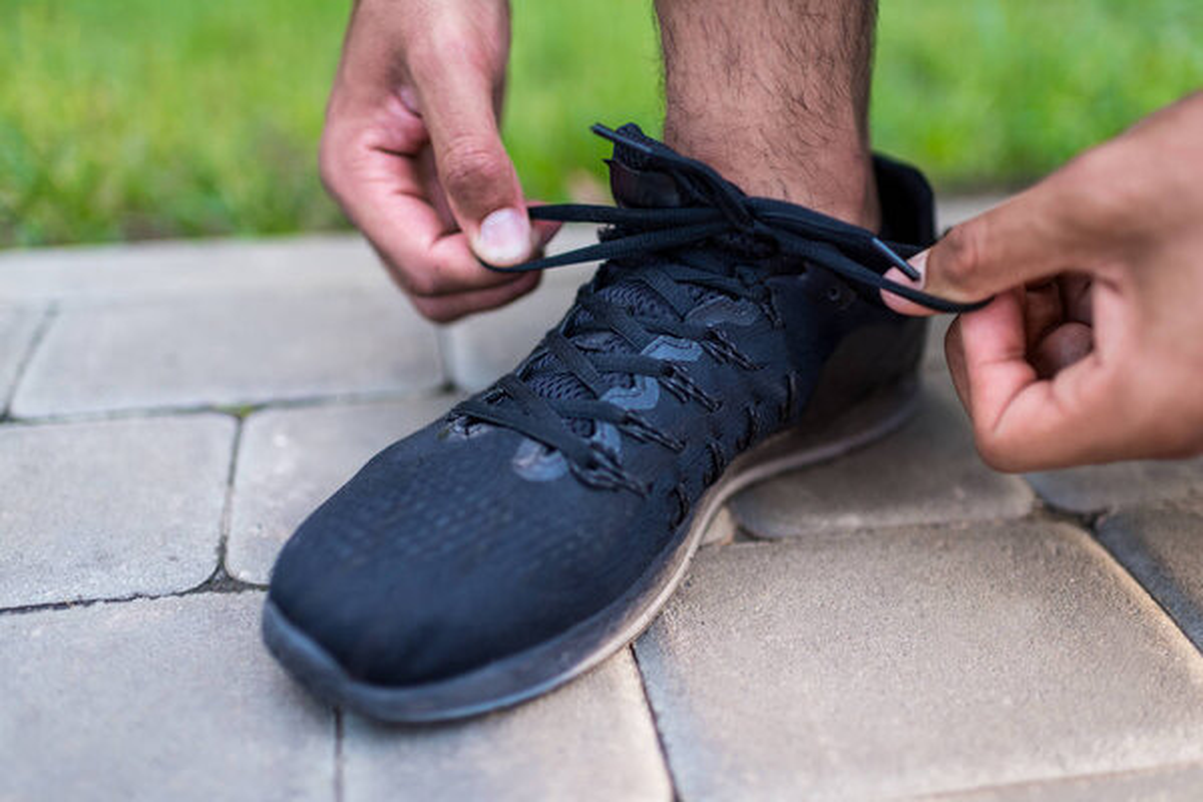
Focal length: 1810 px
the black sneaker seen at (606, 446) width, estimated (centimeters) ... 11.1
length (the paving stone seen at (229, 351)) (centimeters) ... 17.5
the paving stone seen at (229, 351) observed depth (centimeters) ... 78.0
